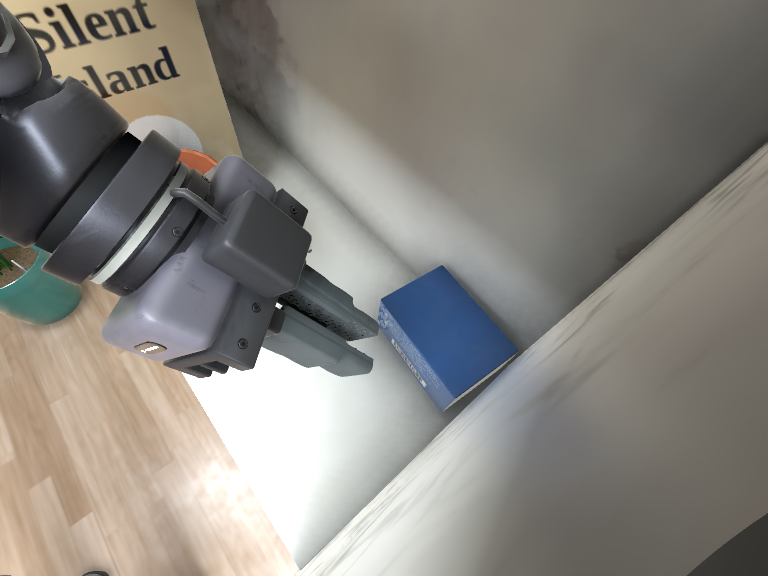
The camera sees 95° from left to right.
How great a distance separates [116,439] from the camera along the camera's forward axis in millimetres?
1252

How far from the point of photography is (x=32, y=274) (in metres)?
1.247

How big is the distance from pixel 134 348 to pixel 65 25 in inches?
9.12

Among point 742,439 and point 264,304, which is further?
point 264,304

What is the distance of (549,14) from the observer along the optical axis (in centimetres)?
15.7

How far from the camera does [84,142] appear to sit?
4.58 inches

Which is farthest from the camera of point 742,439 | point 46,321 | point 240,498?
point 46,321

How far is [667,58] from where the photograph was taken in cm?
13.5

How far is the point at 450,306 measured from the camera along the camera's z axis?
0.995 ft

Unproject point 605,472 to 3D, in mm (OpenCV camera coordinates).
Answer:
(15, 12, 24)

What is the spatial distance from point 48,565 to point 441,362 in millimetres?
1526

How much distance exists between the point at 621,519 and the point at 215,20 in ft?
1.840

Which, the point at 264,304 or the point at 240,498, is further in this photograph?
the point at 240,498

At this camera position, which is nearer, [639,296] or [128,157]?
[639,296]

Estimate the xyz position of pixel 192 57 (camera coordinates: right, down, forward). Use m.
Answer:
(-0.154, -0.185, 0.285)

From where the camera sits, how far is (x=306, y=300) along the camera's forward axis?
21.2cm

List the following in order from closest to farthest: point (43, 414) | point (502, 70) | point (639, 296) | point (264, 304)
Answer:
point (639, 296), point (264, 304), point (502, 70), point (43, 414)

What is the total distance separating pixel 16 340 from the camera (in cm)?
140.1

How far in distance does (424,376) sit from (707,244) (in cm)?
25.1

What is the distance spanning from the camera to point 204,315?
14.0 centimetres

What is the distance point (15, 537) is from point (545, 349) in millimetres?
1699

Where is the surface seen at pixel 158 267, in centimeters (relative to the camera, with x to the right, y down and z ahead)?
(-8.7, -0.8, 13.7)

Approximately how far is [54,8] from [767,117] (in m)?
0.368
